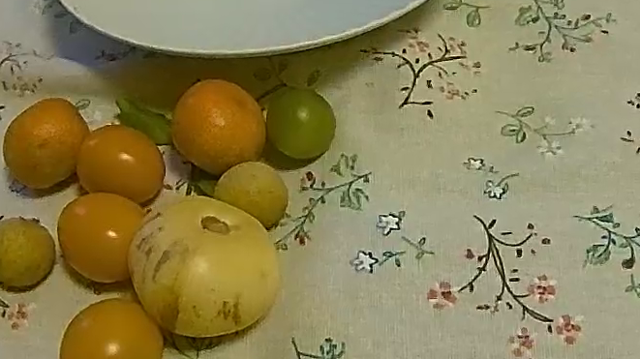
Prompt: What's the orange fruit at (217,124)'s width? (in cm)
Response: 3.7 cm

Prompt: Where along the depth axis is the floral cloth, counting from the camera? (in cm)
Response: 29.4 cm

